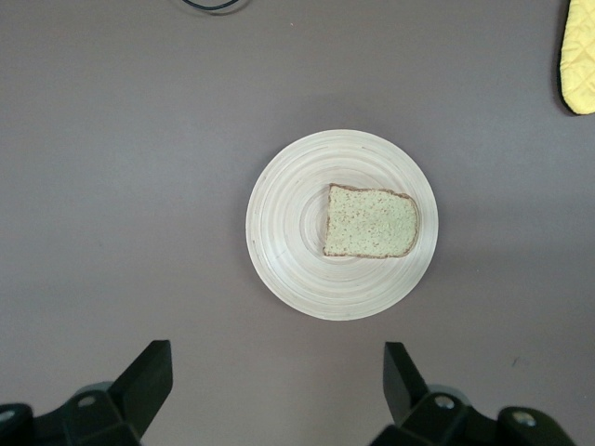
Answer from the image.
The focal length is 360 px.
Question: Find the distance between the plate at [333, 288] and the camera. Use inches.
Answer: It's 23.5 in away.

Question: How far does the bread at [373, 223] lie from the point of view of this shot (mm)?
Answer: I'd say 569 mm.

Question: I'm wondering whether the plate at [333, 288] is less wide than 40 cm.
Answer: Yes.

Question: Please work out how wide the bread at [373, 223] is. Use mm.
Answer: I'd say 143 mm.

